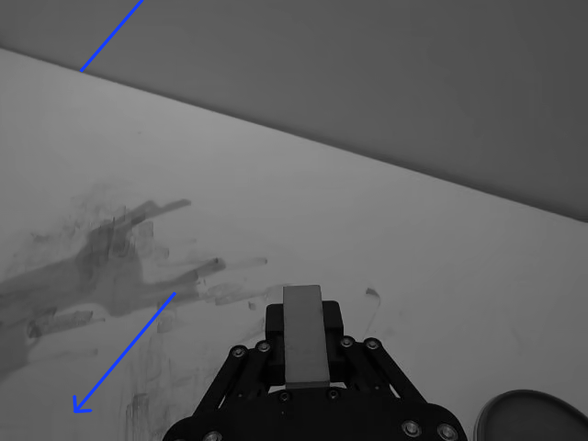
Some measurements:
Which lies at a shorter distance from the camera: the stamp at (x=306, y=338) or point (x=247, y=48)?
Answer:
stamp at (x=306, y=338)
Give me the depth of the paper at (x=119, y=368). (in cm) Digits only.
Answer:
22.7
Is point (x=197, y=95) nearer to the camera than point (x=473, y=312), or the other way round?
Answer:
point (x=473, y=312)
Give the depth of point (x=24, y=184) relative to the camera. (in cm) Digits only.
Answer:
37.4
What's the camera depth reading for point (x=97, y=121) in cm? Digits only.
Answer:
45.1
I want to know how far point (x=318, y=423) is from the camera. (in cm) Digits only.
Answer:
9.9
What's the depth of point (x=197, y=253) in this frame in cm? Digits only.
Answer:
29.7
